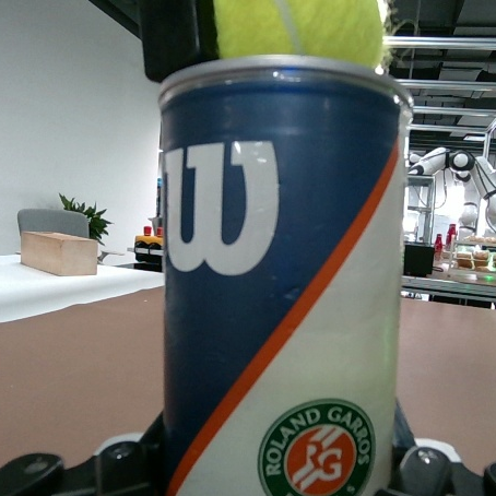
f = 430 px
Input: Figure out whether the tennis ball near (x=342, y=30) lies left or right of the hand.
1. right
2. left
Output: 1
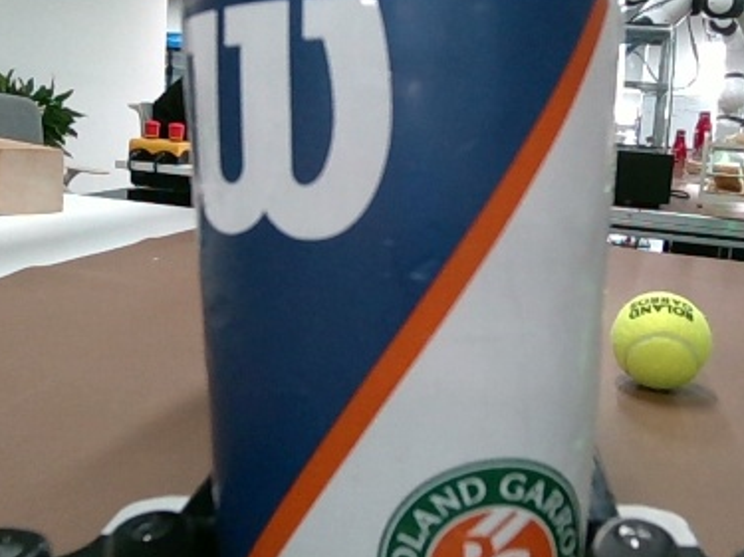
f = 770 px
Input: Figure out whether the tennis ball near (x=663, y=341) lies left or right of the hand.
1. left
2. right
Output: 2
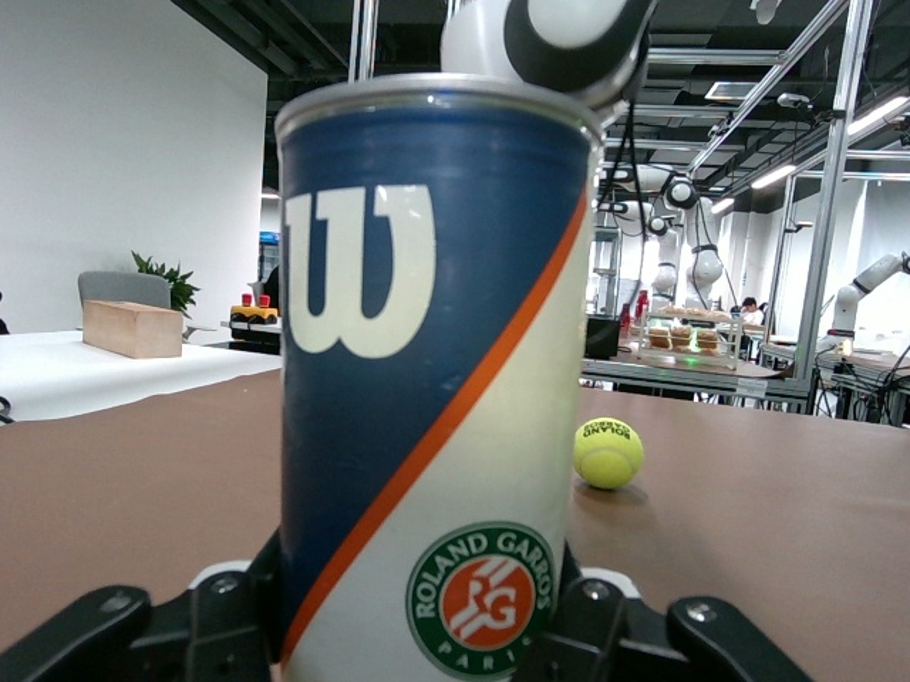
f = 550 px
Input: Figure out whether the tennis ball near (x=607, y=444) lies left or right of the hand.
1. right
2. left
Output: 1
